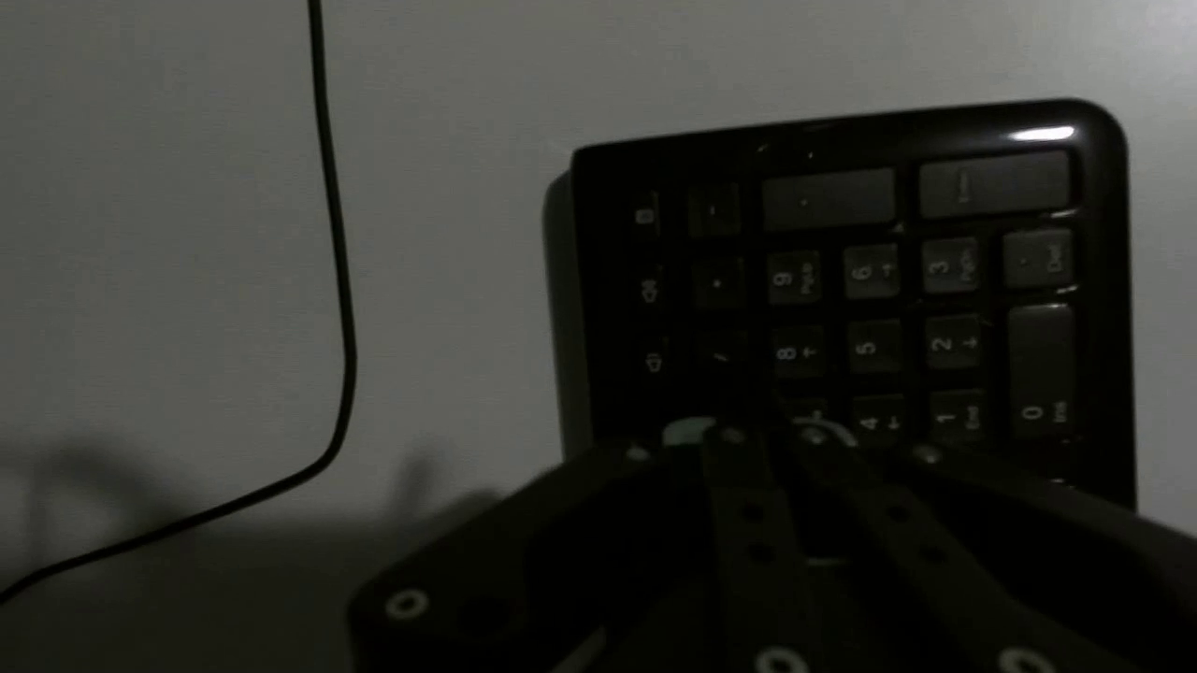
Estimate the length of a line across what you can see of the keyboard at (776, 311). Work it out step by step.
Actual size ≈ 13.5 cm
Opposite edges: (583, 316), (1129, 302)
Apparent size = √((1129 − 583)² + (316 − 302)²) = 546 px
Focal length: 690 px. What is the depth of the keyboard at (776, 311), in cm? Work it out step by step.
Depth = focal length × actual size ÷ apparent size = 690 × 13.5 ÷ 546 = 17.1 cm
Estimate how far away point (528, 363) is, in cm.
21.5
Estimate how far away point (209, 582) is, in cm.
24.6
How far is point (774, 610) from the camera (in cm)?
7.6
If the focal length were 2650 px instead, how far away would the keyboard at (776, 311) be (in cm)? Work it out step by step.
Depth = focal length × actual size ÷ apparent size = 2650 × 13.5 ÷ 546 = 65.5 cm
